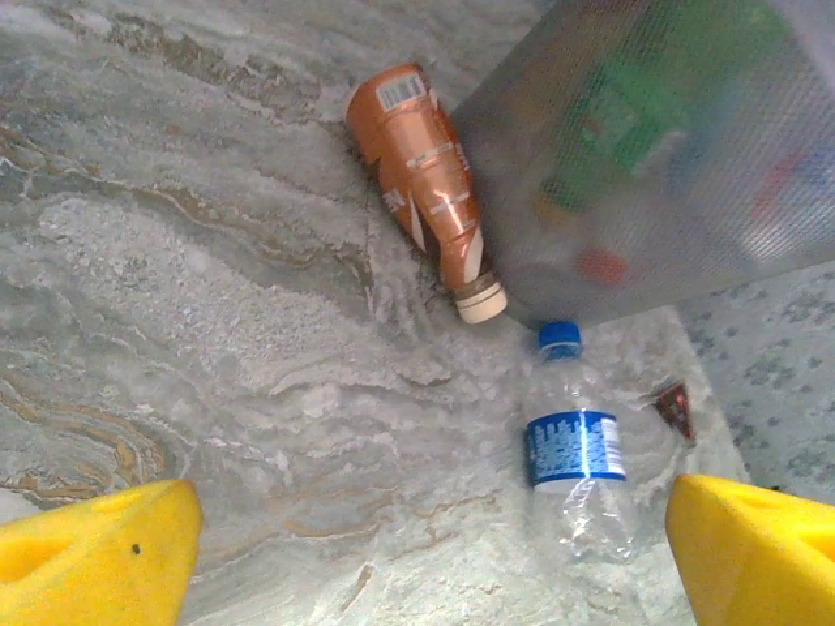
1. Looking at the orange-brown bottle near (424, 170), how wide is it (cm)? Return JSON.
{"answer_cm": 5.3}
2. how far away is the bin near (547, 196) from the camera in this shot
Give it in cm. Return JSON.
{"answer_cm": 31.6}
3. Find the distance between the orange-brown bottle near (424, 170) and the camera. Give it in cm. Return JSON.
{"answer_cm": 30.4}
4. Work out how long the orange-brown bottle near (424, 170) is. Give it in cm. Return JSON.
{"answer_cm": 16.3}
